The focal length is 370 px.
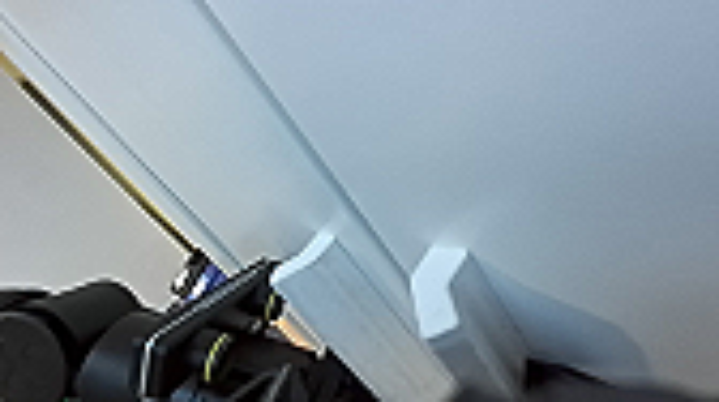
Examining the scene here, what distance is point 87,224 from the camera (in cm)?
174.9

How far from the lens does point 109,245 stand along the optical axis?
5.868 ft

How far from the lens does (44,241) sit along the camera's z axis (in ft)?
5.476

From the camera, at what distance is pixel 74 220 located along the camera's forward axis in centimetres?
172.8
